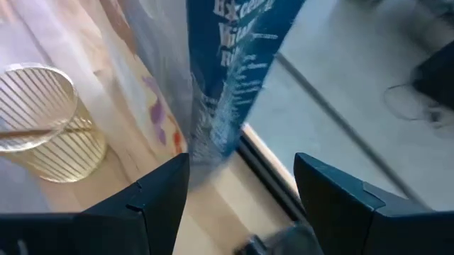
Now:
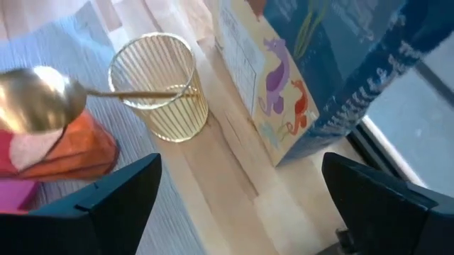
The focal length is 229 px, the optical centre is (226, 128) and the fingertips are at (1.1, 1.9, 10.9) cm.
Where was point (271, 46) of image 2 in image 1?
[147, 82]
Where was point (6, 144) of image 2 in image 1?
out of view
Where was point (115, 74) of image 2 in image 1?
out of view
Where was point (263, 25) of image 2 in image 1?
[138, 63]
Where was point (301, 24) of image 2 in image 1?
[159, 66]
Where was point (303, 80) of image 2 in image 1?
[174, 116]
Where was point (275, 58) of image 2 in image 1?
[152, 93]
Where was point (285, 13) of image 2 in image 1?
[149, 54]
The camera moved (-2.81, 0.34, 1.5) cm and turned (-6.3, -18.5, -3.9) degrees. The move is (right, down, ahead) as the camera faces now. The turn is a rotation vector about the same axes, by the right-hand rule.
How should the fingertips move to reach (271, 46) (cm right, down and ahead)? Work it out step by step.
Same point in image 1: (147, 82)
Lens distortion: small
Corrected for the turn = (147, 82) rotated by (6.3, 18.5, 3.9) degrees = (227, 55)
Shift in x = 227 - 271 = -44 px
Pixels from centre = 227 - 226 = 1 px
Depth = (focal length · move right - pixels from centre · move ahead) / shift = (229 · (-2.81) - 1 · 1.5) / (-44) = (-643.49 - 1.5) / (-44) = -644.99 / (-44) = 14.7 cm
Right of the camera = (x - centre x) · depth / focal length = (271 - 226) · 14.7 / 229 = 2.9 cm
Down from the camera = (y - centre y) · depth / focal length = (46 - 128) · 14.7 / 229 = -5.3 cm
Offset = (right, down, depth) - fingertips = (2.9, -5.3, 14.7) - (1.1, 1.9, 10.9) = (1.8, -7.2, 3.8) cm
Between the fingers? no
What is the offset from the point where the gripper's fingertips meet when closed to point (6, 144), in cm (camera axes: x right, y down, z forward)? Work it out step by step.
Same point in image 1: out of view, so can't triangulate
Depth ≈ 20.8 cm
Right of the camera ≈ -20.3 cm
Down from the camera ≈ 1.5 cm
Offset = (right, down, depth) - fingertips = (-20.3, 1.5, 20.8) - (1.1, 1.9, 10.9) = (-21.4, -0.4, 9.9) cm
Between the fingers? no
